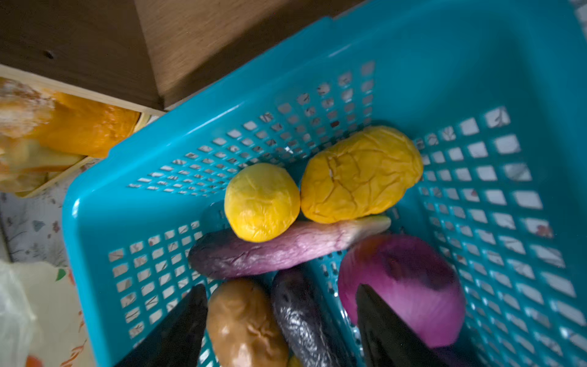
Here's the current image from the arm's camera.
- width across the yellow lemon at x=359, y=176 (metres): 0.052
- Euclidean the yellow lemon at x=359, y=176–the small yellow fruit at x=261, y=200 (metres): 0.065
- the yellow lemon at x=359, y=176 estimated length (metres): 0.083
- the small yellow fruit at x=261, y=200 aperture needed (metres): 0.053
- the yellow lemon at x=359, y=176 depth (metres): 0.131
